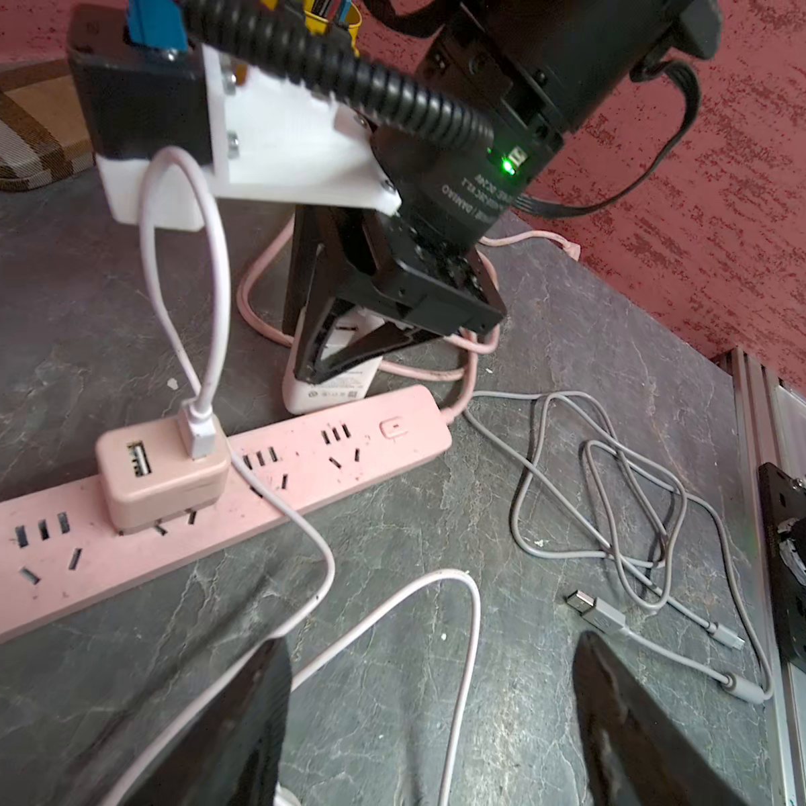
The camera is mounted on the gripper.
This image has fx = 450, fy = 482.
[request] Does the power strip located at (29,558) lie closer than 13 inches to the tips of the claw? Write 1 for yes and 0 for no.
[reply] 1
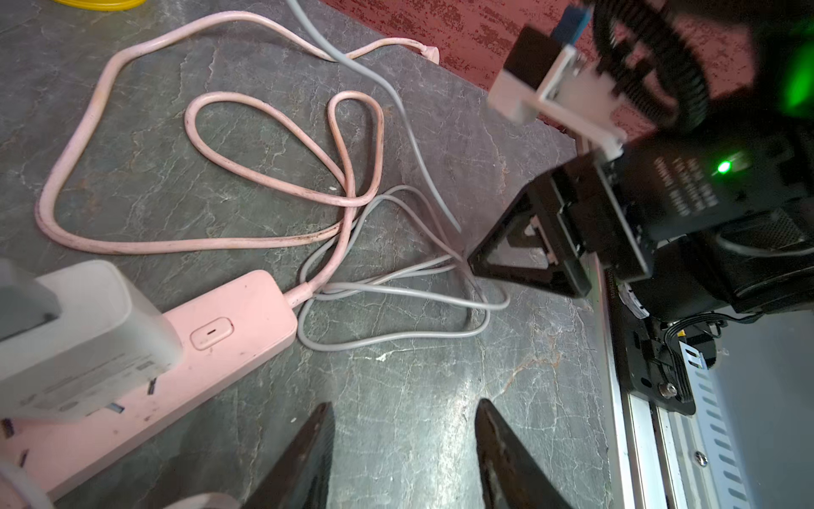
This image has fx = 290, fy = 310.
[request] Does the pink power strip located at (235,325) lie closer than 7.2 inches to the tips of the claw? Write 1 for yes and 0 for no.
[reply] 1
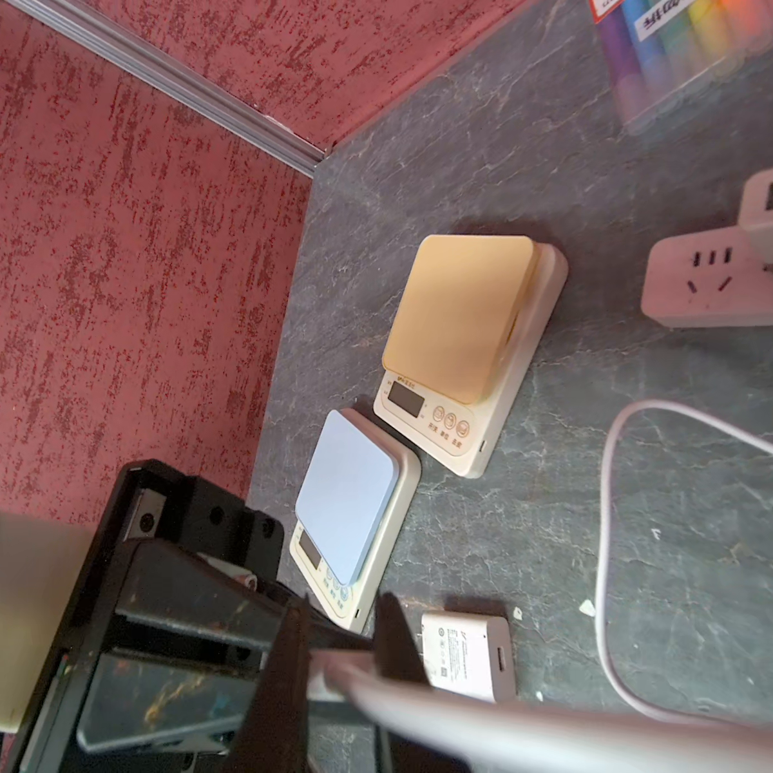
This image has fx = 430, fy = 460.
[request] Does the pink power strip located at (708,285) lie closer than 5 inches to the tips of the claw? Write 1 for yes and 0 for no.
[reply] 0
